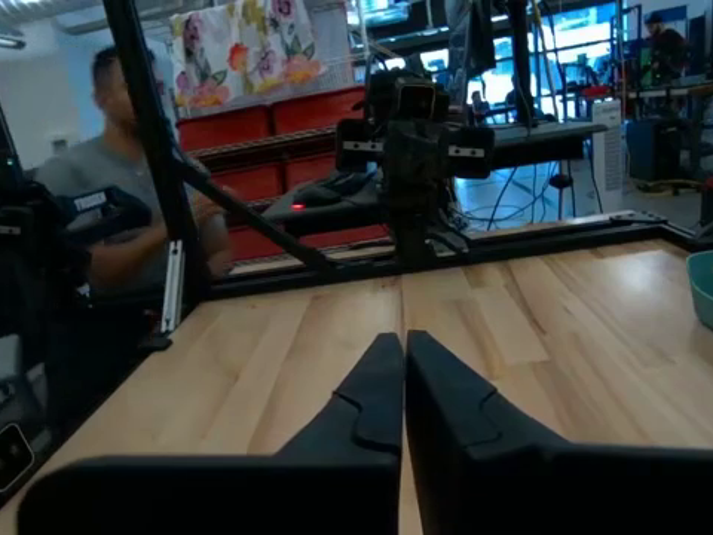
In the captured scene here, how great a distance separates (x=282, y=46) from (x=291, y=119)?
0.351 metres

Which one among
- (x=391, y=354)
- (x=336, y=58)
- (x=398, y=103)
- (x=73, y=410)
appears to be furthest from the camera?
(x=336, y=58)

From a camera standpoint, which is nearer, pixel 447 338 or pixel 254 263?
pixel 447 338

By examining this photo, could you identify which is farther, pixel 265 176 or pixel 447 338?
pixel 265 176

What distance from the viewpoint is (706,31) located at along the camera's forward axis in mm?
3928

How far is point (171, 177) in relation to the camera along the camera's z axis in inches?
28.45

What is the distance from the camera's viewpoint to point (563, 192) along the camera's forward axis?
135.5cm

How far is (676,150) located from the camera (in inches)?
159.50

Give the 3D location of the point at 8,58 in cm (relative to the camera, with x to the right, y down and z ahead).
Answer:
(-287.1, -171.8, 389.3)

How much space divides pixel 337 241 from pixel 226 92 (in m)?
1.692

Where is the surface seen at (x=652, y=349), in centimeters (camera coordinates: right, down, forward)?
(26.8, 7.5, 44.1)

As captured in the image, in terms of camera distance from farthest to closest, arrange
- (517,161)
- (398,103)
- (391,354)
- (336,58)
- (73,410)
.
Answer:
(336,58), (517,161), (398,103), (73,410), (391,354)

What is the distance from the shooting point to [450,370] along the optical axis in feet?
0.276

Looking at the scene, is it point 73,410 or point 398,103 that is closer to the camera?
point 73,410

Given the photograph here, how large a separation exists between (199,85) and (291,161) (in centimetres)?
59.2

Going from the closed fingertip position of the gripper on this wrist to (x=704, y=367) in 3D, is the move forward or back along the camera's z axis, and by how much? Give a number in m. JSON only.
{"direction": "forward", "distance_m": 0.292}

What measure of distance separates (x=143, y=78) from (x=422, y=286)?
0.495 metres

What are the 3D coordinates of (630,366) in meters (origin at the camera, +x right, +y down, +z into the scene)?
(0.237, 0.086, 0.421)

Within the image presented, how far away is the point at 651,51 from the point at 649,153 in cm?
88.5

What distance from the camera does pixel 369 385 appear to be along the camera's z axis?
78 millimetres

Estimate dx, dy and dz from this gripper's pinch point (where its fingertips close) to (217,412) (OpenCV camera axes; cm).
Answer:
(-14.2, 12.0, 35.2)

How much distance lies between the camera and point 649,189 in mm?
4080

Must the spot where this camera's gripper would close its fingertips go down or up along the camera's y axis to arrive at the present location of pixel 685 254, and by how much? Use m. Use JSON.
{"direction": "up", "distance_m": 0.035}

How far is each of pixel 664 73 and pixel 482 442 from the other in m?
5.113

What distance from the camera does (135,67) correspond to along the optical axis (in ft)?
2.222

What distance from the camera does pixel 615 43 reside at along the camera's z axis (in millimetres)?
4193

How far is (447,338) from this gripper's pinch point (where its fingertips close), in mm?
431
